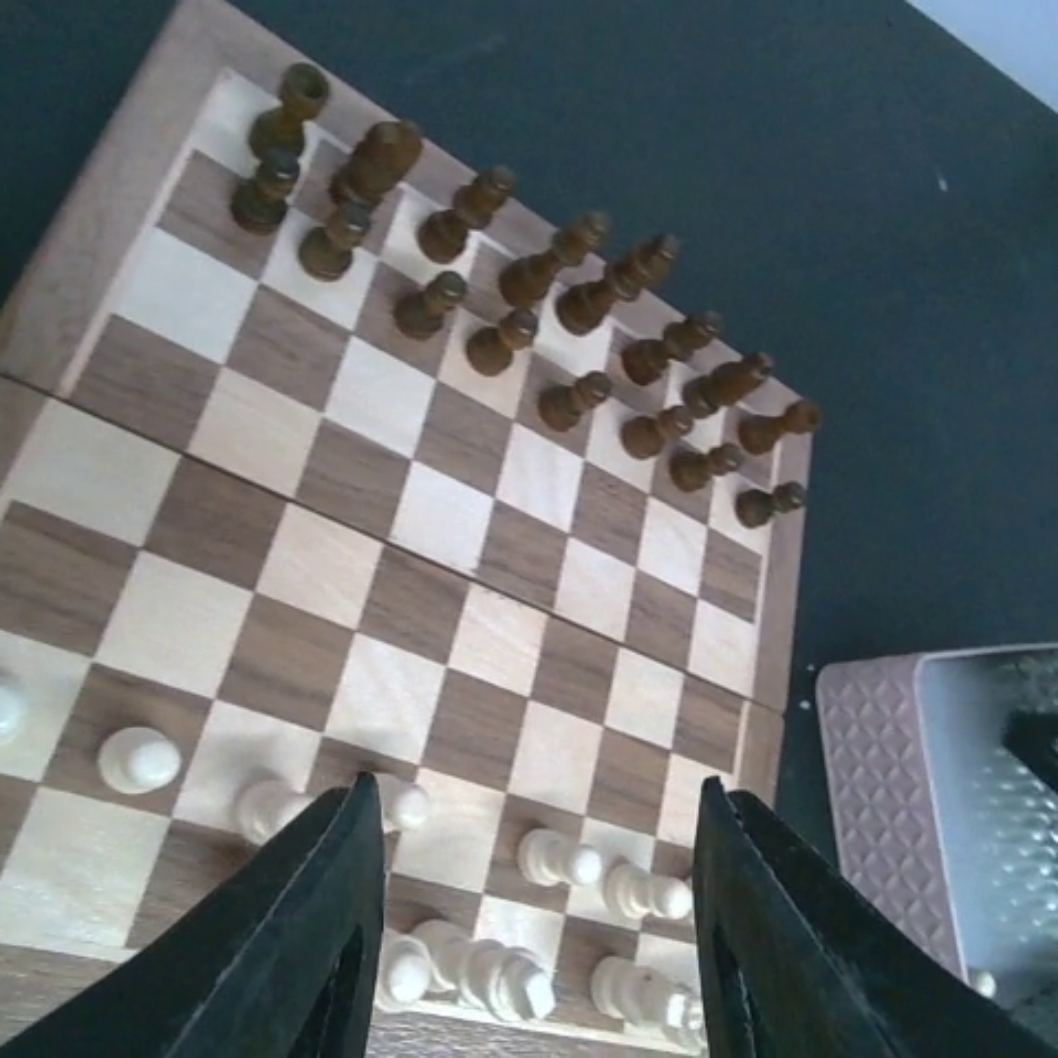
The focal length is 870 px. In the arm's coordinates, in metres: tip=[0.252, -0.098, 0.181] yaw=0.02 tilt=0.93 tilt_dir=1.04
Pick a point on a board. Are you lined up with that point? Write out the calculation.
Board: at (300, 545)
Going straight down, the gripper lands at: (202, 814)
Error right in the image ≈ 0.017 m
Error up in the image ≈ 0.072 m
Image right, in the arm's axes = (cos(yaw), sin(yaw)) = (cos(0.02), sin(0.02)) = (1.000, 0.020)
Image up, in the arm's axes = (-sin(yaw), cos(yaw)) = (-0.020, 1.000)
Move = error right × image right + error up × image up = 0.017 × (1.000, 0.020) + 0.072 × (-0.020, 1.000) = (0.016, 0.072) m
Target = tip + move = (0.252, -0.098) + (0.016, 0.072) = (0.268, -0.026) m
Length of the move = √(0.016² + 0.072²) = 0.074 m
Lined up (within 0.02 m)? 0.074 ≥ 0.02, so no
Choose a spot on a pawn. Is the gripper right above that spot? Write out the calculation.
Pawn: at (565, 406)
Going straight down, the gripper lands at: (202, 814)
Error right in the image ≈ 0.100 m
Error up in the image ≈ 0.132 m
Image right, in the arm's axes = (cos(yaw), sin(yaw)) = (cos(0.02), sin(0.02)) = (1.000, 0.020)
Image up, in the arm's axes = (-sin(yaw), cos(yaw)) = (-0.020, 1.000)
Move = error right × image right + error up × image up = 0.100 × (1.000, 0.020) + 0.132 × (-0.020, 1.000) = (0.097, 0.134) m
Target = tip + move = (0.252, -0.098) + (0.097, 0.134) = (0.349, 0.036) m
Length of the move = √(0.097² + 0.134²) = 0.165 m
Lined up (within 0.02 m)? 0.165 ≥ 0.02, so no
